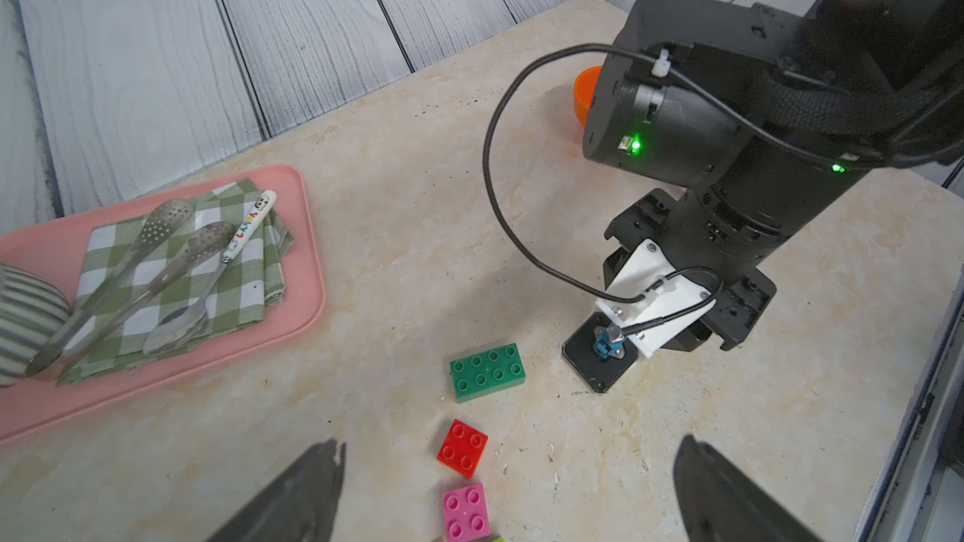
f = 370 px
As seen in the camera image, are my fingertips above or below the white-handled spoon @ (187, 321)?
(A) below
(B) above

(A) below

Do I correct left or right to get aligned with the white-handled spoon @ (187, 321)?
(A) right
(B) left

(B) left

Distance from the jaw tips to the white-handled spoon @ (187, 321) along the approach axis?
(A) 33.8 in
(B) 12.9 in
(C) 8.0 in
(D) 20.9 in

(C) 8.0 in

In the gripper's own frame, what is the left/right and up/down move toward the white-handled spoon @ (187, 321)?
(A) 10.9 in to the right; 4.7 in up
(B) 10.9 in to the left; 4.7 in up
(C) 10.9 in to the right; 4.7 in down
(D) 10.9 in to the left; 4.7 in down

(D) 10.9 in to the left; 4.7 in down

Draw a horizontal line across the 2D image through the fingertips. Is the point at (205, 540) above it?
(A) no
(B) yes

(A) no

